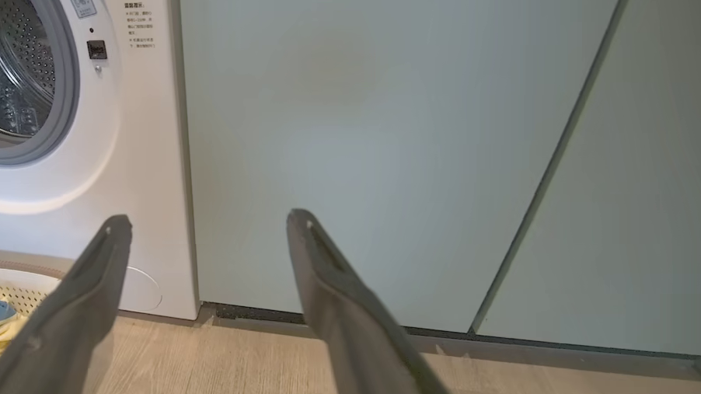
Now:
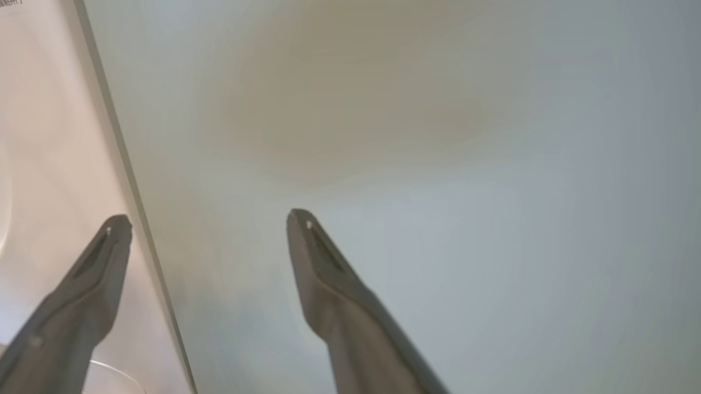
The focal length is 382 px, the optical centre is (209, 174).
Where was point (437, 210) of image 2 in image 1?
[334, 159]
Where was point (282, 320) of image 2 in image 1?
[257, 229]
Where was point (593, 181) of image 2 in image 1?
[399, 147]
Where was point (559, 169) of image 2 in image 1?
[384, 140]
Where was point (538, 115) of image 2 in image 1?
[372, 115]
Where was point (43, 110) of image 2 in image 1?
[149, 97]
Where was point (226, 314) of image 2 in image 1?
[225, 225]
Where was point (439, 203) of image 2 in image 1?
[334, 155]
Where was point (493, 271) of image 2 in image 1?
[363, 195]
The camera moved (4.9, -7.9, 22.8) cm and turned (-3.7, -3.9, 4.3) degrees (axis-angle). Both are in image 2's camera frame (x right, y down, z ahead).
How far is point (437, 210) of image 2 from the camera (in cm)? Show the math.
In image 1: (334, 159)
Lens distortion: small
Without the rotation = (334, 159) rotated by (3.7, 3.9, -4.3) degrees = (362, 123)
Parallax in y = 123 − 210 = -87 px
Pixels from centre = 123 − 174 = -51 px
Depth = (focal length × move down − pixels from centre × move ahead) / parallax = (382 × (-7.9) − (-51) × 22.8) / (-87) = (-3017.8 − (-1162.8)) / (-87) = -1855 / (-87) = 21.3 cm
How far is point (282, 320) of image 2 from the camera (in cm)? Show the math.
In image 1: (257, 229)
Lens distortion: small
Without the rotation = (257, 229) rotated by (3.7, 3.9, -4.3) degrees = (286, 200)
Parallax in y = 200 − 320 = -120 px
Pixels from centre = 200 − 174 = 26 px
Depth = (focal length × move down − pixels from centre × move ahead) / parallax = (382 × (-7.9) − 26 × 22.8) / (-120) = (-3017.8 − 592.8) / (-120) = -3610.6 / (-120) = 30.1 cm
